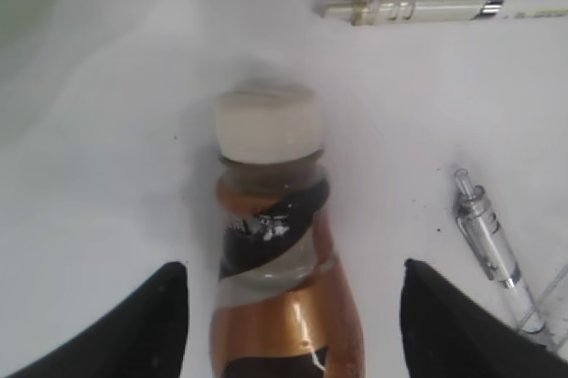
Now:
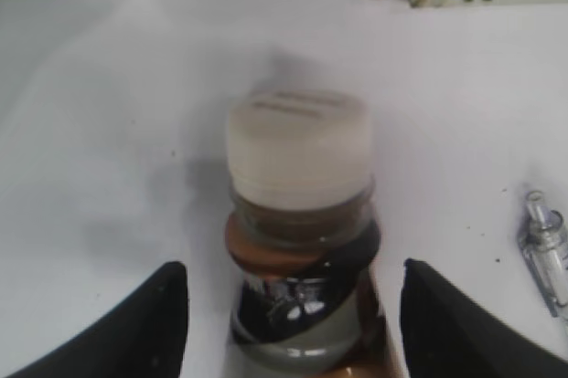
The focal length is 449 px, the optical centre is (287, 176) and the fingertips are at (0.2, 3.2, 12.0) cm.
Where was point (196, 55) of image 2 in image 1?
[191, 61]
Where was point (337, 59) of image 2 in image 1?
[298, 64]
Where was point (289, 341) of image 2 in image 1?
[264, 266]
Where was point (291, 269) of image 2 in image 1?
[262, 207]
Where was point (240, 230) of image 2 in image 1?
[225, 185]
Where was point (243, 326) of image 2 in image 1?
[230, 262]
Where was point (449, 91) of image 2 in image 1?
[385, 89]
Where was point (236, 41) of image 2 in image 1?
[221, 51]
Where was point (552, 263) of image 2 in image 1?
[480, 229]
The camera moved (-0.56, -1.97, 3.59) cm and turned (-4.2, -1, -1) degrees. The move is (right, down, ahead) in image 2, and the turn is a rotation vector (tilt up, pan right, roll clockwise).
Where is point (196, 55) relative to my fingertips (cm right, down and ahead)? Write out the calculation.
Match in image 1: (191, 61)
Lens distortion: small
With the camera's turn undone = (191, 61) rotated by (4.2, 1, 1) degrees = (199, 24)
Disparity in y = 24 - 55 = -31 px
Pixels from centre = 24 - 176 = -152 px
Depth = (focal length * move down - pixels from centre * move ahead) / disparity = (449 * (-1.97) - (-152) * 3.59) / (-31) = (-884.53 - (-545.68)) / (-31) = -338.85 / (-31) = 10.9 cm
Right of the camera = (x - centre x) * depth / focal length = (196 - 287) * 10.9 / 449 = -2.2 cm
Down from the camera = (y - centre y) * depth / focal length = (55 - 176) * 10.9 / 449 = -2.9 cm
Offset = (right, down, depth) - fingertips = (-2.2, -2.9, 10.9) - (0.2, 3.2, 12.0) = (-2.4, -6.1, -1.1) cm
Between the fingers? no
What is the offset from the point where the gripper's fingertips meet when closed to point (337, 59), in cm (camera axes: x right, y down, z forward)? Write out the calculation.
Match in image 1: (298, 64)
Lens distortion: small
With the camera's turn undone = (298, 64) rotated by (4.2, 1, 1) degrees = (308, 29)
Disparity in y = 29 - 59 = -30 px
Pixels from centre = 29 - 176 = -147 px
Depth = (focal length * move down - pixels from centre * move ahead) / disparity = (449 * (-1.97) - (-147) * 3.59) / (-30) = (-884.53 - (-527.73)) / (-30) = -356.8 / (-30) = 11.9 cm
Right of the camera = (x - centre x) * depth / focal length = (337 - 287) * 11.9 / 449 = 1.3 cm
Down from the camera = (y - centre y) * depth / focal length = (59 - 176) * 11.9 / 449 = -3.1 cm
Offset = (right, down, depth) - fingertips = (1.3, -3.1, 11.9) - (0.2, 3.2, 12.0) = (1.1, -6.3, -0.1) cm
Between the fingers? no
